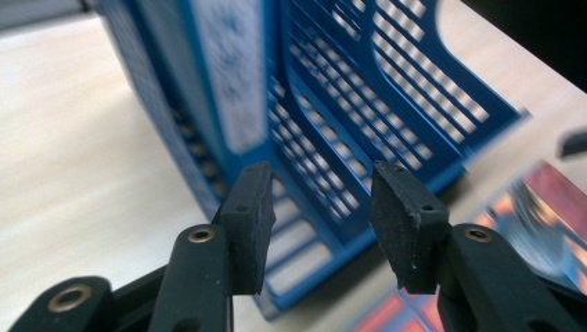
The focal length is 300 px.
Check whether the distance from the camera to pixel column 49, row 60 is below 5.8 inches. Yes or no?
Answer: No
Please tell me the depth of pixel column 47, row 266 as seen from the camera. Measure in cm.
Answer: 21.9 centimetres
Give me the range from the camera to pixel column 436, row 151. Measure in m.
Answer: 0.234 metres
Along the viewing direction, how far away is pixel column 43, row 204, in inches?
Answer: 9.4 inches
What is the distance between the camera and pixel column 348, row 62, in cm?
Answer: 27.4 centimetres
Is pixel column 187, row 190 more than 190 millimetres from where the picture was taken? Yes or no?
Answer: Yes
